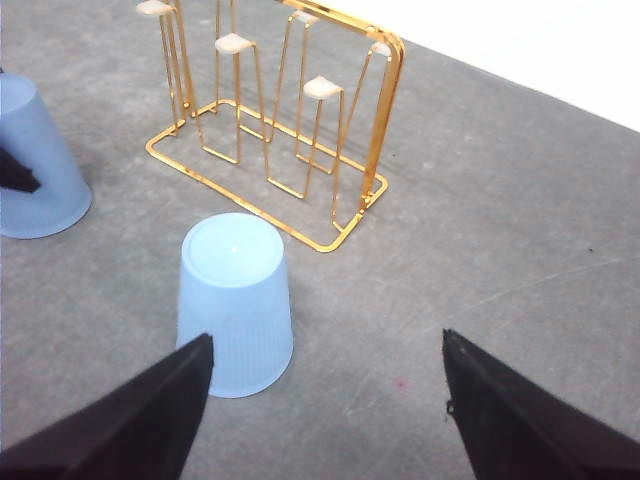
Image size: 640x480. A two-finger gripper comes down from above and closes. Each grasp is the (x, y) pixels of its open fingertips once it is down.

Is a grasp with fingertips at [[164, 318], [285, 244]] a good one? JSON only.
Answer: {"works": true}

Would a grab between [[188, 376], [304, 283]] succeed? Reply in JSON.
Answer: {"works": false, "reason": "slips"}

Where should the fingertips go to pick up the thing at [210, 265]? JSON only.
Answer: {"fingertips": [[162, 293], [302, 286]]}

